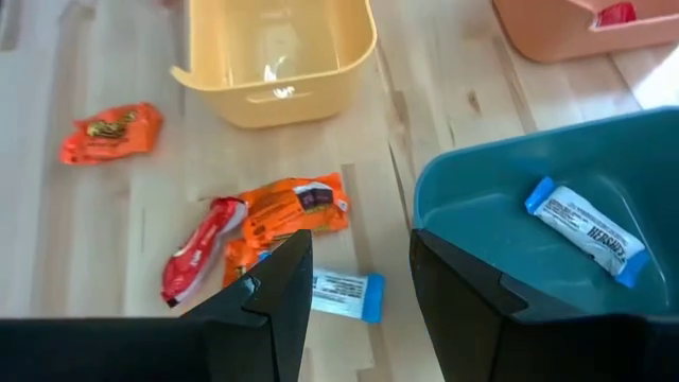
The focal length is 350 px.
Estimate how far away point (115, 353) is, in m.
0.033
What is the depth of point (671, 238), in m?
0.244
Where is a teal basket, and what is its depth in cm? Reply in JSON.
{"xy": [499, 191], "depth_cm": 27.2}
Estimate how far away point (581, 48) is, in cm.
29.3
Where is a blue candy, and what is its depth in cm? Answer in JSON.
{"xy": [342, 292], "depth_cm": 24.2}
